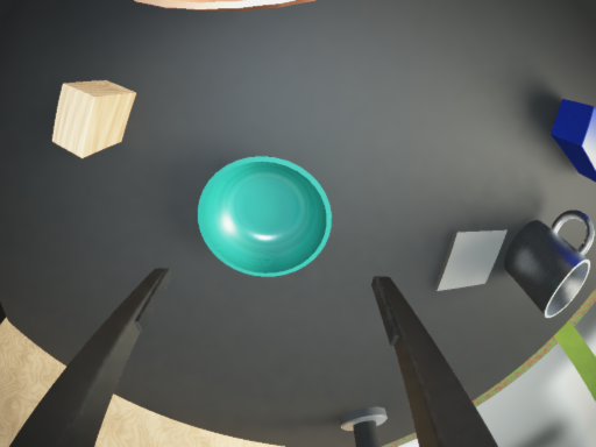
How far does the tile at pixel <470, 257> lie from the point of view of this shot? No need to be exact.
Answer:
The tile at pixel <470, 257> has a depth from the camera of 211 mm.
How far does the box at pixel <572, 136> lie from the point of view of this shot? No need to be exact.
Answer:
The box at pixel <572, 136> has a depth from the camera of 129 mm.
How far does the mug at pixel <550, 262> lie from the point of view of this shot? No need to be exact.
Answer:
The mug at pixel <550, 262> has a depth from the camera of 159 mm.
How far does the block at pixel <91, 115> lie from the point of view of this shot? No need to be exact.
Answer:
The block at pixel <91, 115> has a depth from the camera of 105 mm.
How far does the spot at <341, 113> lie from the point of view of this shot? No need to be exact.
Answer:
The spot at <341, 113> has a depth from the camera of 157 mm.
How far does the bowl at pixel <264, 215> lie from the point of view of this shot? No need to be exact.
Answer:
The bowl at pixel <264, 215> has a depth from the camera of 186 mm.
